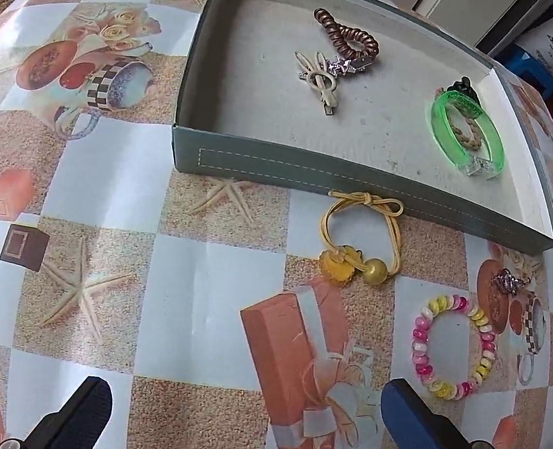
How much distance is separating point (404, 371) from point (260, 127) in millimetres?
154

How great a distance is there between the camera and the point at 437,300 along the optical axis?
0.16 metres

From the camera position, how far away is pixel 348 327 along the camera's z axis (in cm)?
15.0

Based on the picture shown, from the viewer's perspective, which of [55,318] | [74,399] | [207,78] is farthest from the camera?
[207,78]

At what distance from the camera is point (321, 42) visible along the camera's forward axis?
0.750 feet

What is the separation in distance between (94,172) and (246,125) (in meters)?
0.09

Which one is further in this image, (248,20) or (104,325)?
(248,20)

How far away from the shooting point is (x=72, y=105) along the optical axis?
0.502ft

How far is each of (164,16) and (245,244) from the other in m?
0.20

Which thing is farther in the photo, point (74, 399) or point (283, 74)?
point (283, 74)

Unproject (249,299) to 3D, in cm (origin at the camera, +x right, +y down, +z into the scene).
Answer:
(-1.2, 3.4, 14.3)

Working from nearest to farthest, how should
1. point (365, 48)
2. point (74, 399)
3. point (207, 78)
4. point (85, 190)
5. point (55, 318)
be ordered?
point (74, 399), point (55, 318), point (85, 190), point (207, 78), point (365, 48)

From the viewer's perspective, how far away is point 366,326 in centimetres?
15.2

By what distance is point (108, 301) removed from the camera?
12.5 centimetres

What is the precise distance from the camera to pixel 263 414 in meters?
0.12

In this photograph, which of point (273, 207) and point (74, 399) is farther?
point (273, 207)

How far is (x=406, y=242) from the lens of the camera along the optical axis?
0.587ft

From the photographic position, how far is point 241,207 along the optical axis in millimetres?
159

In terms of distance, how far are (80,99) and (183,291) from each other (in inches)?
5.20

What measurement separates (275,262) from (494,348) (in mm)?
155

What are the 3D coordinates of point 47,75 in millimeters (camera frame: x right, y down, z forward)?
(-141, -107, 155)

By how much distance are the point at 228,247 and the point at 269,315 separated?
3.7 centimetres

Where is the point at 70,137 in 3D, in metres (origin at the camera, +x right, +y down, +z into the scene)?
(-0.109, -0.053, 0.147)
